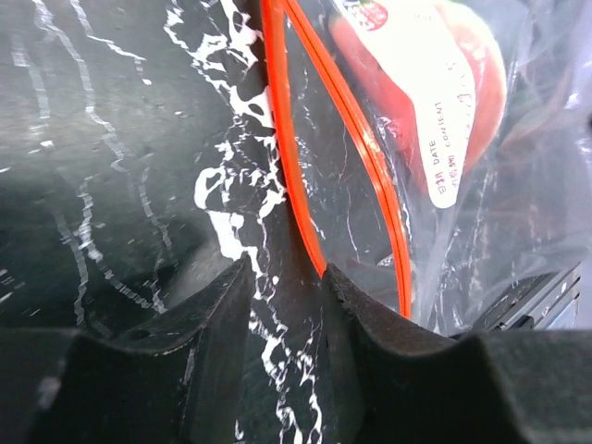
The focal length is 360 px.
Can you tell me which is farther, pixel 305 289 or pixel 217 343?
pixel 305 289

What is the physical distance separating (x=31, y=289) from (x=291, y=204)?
127mm

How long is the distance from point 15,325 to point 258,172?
0.12 metres

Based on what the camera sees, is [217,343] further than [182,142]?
No

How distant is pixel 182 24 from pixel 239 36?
0.03 m

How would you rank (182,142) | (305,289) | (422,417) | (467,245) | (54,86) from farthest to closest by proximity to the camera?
(467,245) > (305,289) > (182,142) > (54,86) > (422,417)

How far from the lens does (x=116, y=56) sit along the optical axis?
0.15 meters

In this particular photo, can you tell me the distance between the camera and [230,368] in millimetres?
101

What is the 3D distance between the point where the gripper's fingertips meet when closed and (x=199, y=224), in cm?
5.3

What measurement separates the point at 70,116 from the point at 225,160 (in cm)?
6.8

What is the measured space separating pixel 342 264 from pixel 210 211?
10.2cm

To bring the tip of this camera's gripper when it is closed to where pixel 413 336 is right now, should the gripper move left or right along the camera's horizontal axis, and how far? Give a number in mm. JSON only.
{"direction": "right", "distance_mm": 27}

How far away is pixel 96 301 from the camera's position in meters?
0.15

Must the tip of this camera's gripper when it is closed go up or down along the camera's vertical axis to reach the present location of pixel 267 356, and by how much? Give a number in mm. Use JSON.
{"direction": "down", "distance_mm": 58}

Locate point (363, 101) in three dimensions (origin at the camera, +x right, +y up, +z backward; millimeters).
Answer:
(48, 80, -234)

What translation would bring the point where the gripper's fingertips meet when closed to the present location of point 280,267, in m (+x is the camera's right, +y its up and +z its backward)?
(-0.003, -0.006, -0.060)

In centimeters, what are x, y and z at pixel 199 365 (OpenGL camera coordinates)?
(-1.7, -2.6, -6.6)

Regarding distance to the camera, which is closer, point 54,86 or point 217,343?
point 217,343

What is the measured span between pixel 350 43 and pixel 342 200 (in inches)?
3.74

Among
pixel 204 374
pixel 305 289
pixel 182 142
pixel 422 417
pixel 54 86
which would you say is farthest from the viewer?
pixel 305 289

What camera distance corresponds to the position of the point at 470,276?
14.00 inches

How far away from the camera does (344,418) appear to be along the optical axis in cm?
8.2

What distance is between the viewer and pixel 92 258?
0.489 ft

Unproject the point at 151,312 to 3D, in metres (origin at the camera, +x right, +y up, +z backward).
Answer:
(-0.063, -0.040, -0.166)

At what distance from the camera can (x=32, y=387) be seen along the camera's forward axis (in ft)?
0.10

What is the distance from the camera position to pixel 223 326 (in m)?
0.09

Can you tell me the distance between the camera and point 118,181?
0.500 feet
